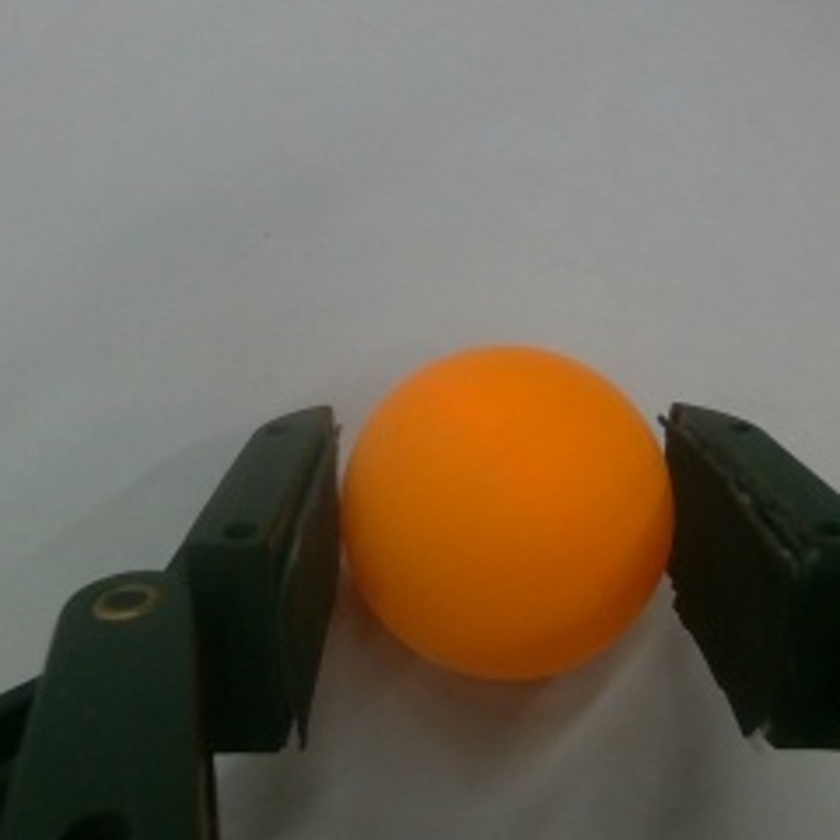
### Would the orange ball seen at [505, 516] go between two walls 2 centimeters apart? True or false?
False.

